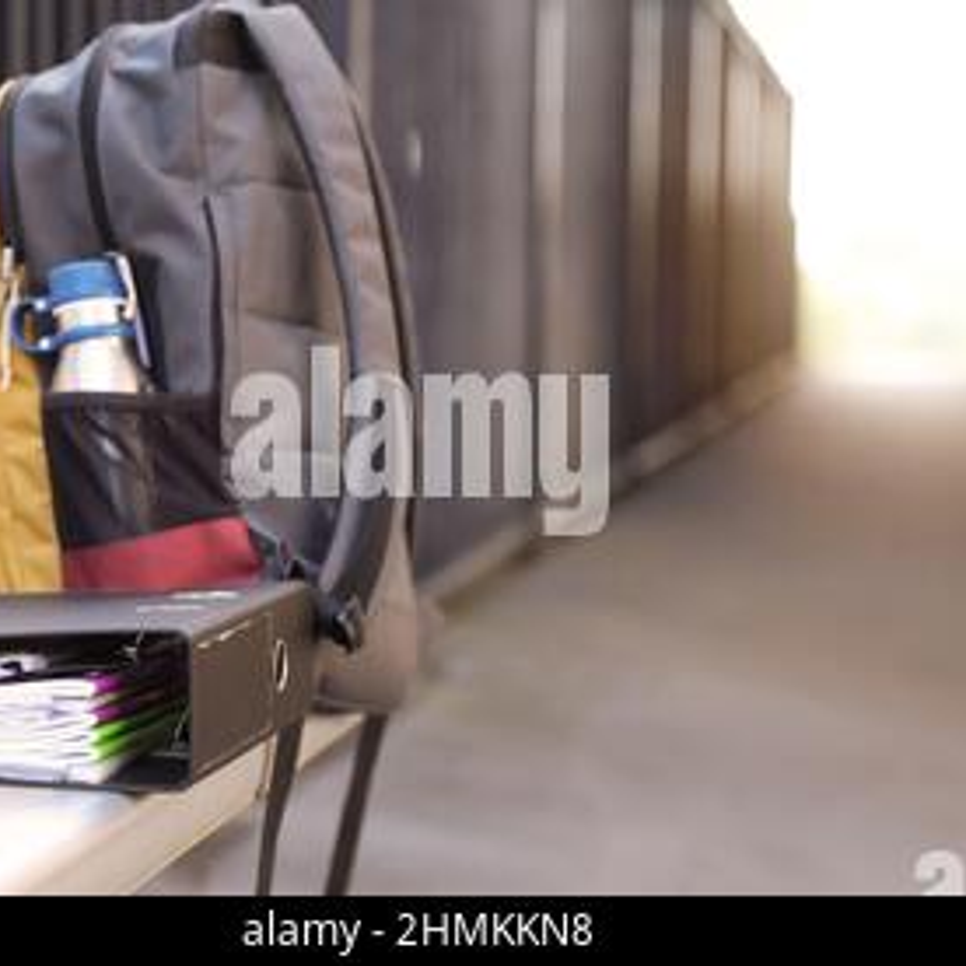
Q: what depth is the black binder at
a: 1.3 m
b: 2.3 m
A: a
Q: From this vantage point, how far off is the water bottle?
a: 1.5 m
b: 2.6 m
c: 7.9 m
d: 4.6 m
A: a
Q: Distance between the black binder at 201,628 and the water bottle at 89,330 please
a: 1.2 m
b: 2.2 m
c: 0.6 m
d: 0.3 m
A: d
